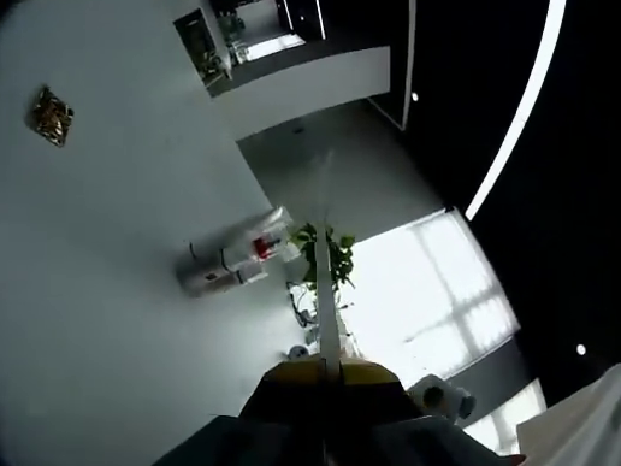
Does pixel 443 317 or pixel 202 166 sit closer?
pixel 202 166

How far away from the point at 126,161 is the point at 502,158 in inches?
85.96

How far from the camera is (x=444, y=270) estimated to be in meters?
2.480

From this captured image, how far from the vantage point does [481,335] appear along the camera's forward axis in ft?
6.917

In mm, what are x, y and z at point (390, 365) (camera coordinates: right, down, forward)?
(770, 1305, 2173)

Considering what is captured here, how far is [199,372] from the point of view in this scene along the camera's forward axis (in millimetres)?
272

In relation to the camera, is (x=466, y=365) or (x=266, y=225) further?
(x=466, y=365)

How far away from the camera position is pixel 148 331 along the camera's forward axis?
0.725 feet

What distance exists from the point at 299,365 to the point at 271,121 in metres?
3.050

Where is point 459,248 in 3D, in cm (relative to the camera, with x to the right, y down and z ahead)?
(168.9, 17.5, 254.6)

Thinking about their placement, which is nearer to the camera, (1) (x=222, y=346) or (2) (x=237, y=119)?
(1) (x=222, y=346)

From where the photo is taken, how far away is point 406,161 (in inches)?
121.27

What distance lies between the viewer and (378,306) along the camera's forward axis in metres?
2.438

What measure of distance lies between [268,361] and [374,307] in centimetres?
210.6

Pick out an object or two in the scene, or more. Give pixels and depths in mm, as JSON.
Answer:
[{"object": "bottles", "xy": [232, 259], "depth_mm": 333}]

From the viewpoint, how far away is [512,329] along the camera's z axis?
2046mm

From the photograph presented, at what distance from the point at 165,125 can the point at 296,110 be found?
2638mm

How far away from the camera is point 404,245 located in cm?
266.9
